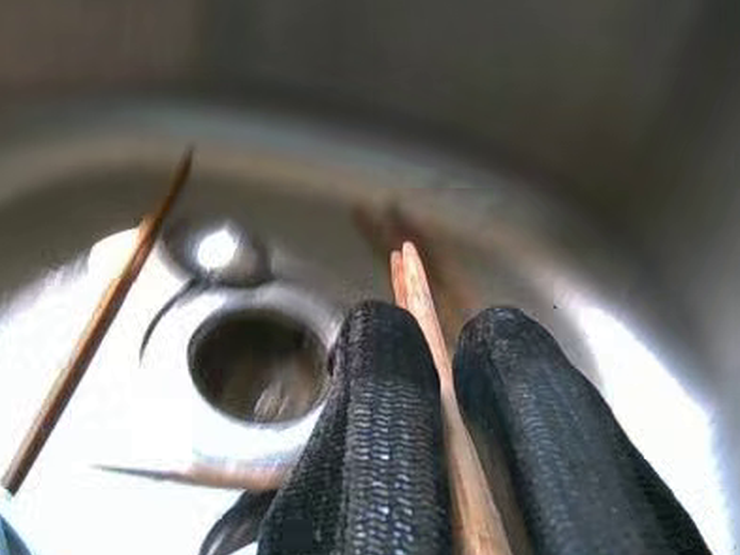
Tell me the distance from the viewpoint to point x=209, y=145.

~39.9 cm

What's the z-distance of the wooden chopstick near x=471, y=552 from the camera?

~6.3 cm

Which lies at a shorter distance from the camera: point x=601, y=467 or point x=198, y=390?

point x=601, y=467

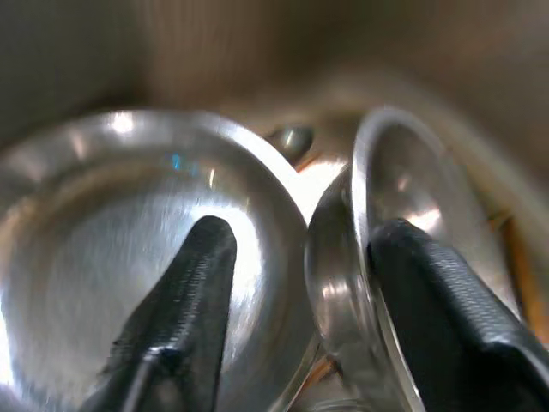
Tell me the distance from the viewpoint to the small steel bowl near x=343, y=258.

~10.2 cm

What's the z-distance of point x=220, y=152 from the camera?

~19.8 cm

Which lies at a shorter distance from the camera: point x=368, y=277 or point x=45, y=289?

point x=368, y=277

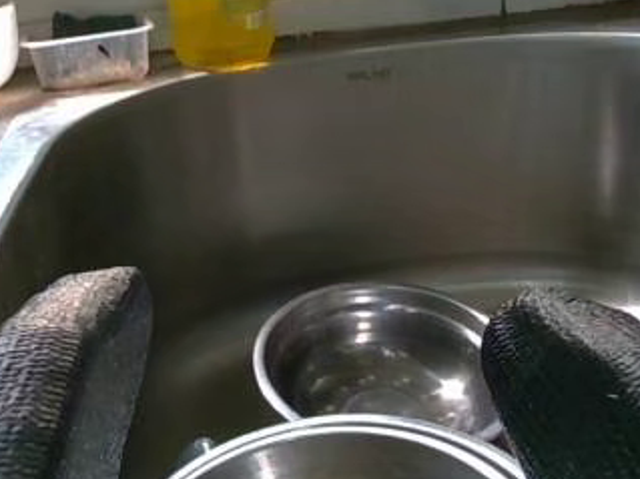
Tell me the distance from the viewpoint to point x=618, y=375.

~7.6 cm

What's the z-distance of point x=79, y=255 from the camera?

~41.5 cm

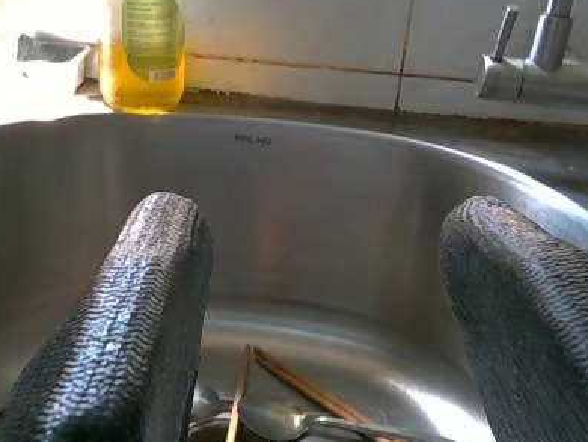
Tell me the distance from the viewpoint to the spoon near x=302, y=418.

~48.5 cm

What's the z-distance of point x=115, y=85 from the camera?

~47.5 cm

